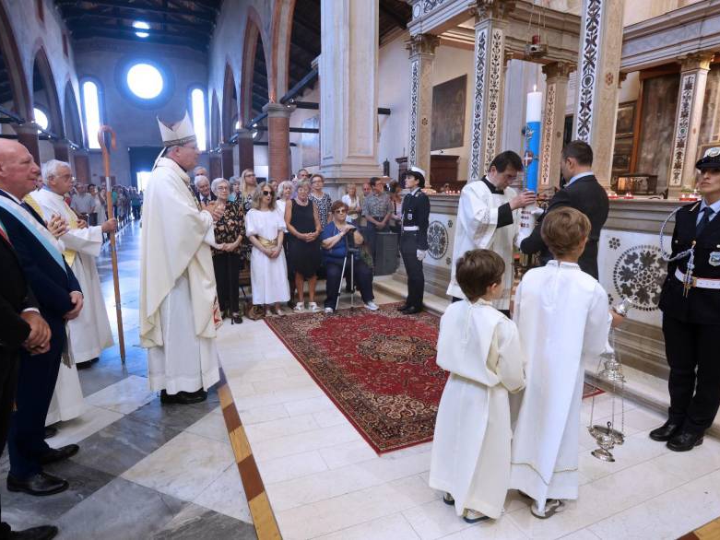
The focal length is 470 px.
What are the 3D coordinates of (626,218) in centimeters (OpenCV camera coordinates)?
(202, -39, 358)

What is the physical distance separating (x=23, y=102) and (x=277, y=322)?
14.7 meters

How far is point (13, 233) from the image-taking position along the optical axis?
6.91 feet

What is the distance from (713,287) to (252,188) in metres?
4.97

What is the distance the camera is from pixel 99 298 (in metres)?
3.77

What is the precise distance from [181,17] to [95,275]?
23.7 meters

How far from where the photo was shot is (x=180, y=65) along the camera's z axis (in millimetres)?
26354

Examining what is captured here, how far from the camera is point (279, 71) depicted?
1326 centimetres

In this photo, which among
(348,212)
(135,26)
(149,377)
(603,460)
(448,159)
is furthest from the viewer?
(135,26)

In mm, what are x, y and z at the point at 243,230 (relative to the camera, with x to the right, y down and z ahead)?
(-1261, -425, 5020)

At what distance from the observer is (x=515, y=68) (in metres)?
9.72

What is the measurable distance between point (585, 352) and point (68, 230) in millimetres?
3354

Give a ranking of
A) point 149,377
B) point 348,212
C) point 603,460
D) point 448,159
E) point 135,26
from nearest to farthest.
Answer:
point 603,460, point 149,377, point 348,212, point 448,159, point 135,26

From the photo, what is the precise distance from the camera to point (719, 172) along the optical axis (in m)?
2.39

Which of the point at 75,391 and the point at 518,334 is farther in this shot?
the point at 75,391

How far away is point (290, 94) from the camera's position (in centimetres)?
1308

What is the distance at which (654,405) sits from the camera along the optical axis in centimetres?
308

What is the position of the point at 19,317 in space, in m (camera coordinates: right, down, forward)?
(-1.07, 0.15, 1.45)

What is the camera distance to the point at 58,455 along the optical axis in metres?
2.46

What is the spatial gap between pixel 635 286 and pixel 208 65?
27797 mm

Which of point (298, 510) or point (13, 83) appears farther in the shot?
point (13, 83)

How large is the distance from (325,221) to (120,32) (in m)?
25.2

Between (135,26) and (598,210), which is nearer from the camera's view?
(598,210)
